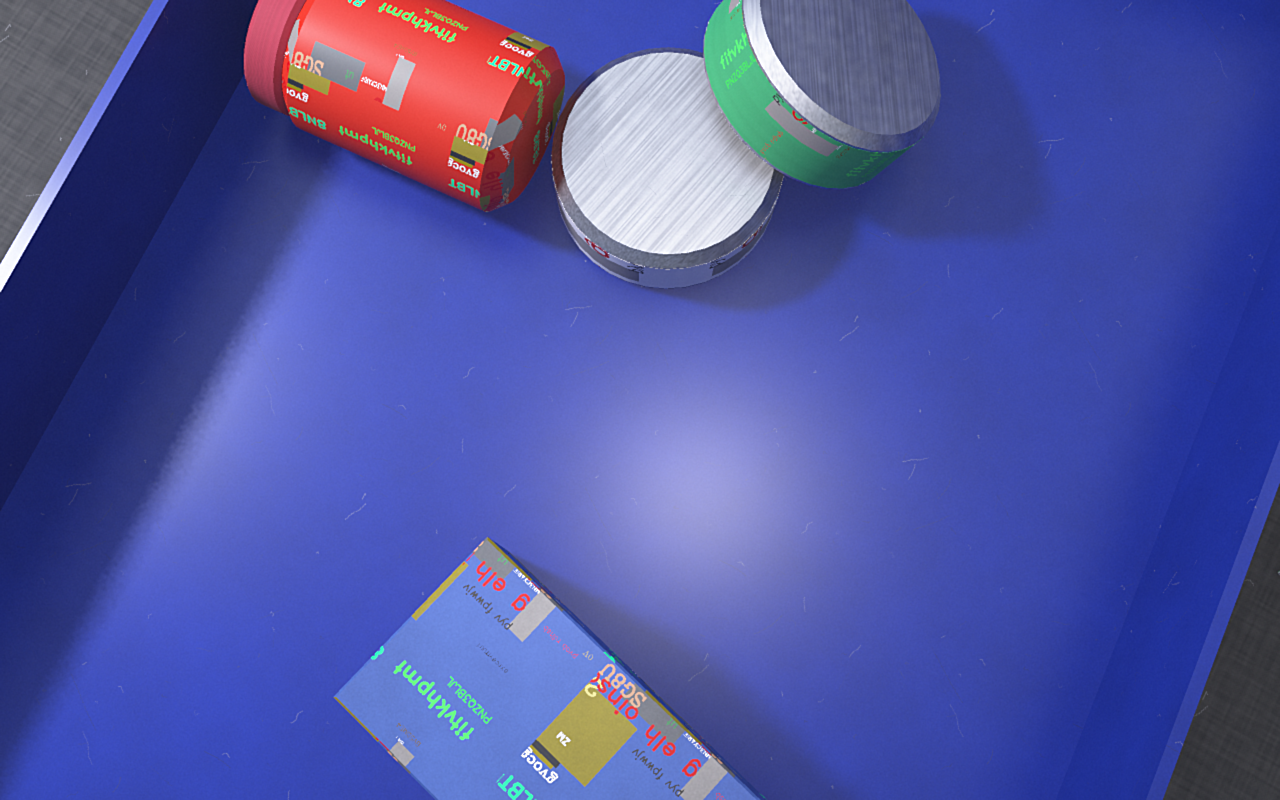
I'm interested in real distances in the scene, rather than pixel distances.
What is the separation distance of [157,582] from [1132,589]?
0.356 m

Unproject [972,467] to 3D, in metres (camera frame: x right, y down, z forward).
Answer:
(0.124, 0.025, 0.470)

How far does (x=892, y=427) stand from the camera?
1.551ft

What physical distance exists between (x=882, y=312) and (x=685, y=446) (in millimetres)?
91

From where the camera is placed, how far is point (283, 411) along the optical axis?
47.3 cm

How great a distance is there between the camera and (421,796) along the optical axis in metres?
0.448

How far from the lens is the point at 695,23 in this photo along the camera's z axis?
1.649 feet

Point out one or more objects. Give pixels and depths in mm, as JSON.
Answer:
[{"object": "can", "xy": [823, 84], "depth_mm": 426}]

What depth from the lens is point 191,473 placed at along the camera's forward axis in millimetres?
468

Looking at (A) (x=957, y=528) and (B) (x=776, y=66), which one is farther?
(A) (x=957, y=528)

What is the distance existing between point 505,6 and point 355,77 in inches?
3.72

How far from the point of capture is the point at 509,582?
389 millimetres

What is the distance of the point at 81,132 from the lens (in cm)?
41.7

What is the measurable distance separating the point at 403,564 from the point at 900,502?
0.605 ft

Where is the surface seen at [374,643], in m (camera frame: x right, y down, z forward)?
(-0.096, 0.088, 0.457)

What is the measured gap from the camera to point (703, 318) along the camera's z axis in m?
0.480

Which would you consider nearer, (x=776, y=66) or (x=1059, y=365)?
(x=776, y=66)
